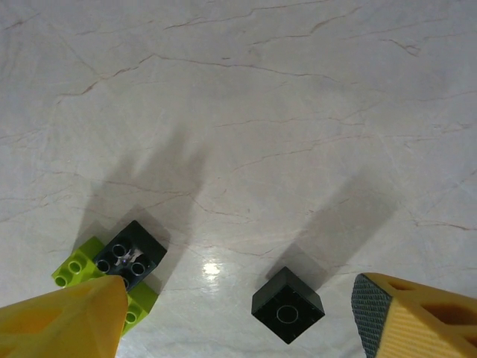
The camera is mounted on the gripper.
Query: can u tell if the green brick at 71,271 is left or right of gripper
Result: Left
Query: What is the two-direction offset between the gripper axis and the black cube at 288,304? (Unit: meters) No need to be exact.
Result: Right 0.03 m / down 0.07 m
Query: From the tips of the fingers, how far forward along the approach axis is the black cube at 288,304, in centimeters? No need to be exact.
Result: 6 cm
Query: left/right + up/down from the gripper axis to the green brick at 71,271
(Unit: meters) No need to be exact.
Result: Left 0.11 m / down 0.06 m
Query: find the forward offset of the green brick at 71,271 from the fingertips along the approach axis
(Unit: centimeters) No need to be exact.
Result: 7 cm
